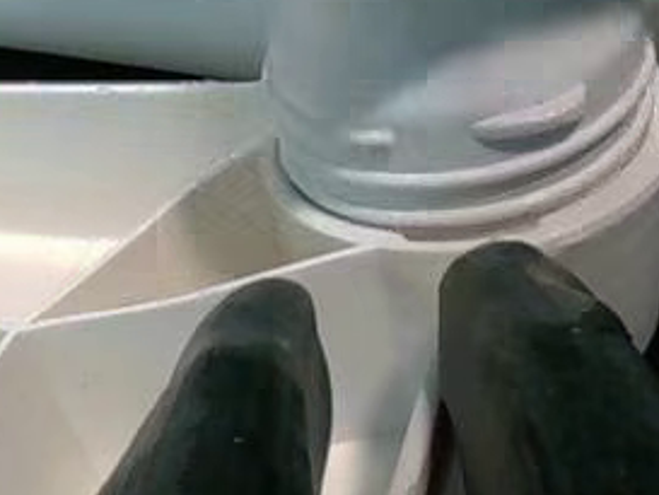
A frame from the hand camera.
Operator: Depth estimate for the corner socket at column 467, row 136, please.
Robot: 108 mm
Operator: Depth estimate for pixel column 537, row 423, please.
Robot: 70 mm
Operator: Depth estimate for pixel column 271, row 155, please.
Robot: 133 mm
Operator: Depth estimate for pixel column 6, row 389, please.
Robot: 118 mm
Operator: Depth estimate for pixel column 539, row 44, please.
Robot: 102 mm
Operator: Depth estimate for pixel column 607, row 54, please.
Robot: 105 mm
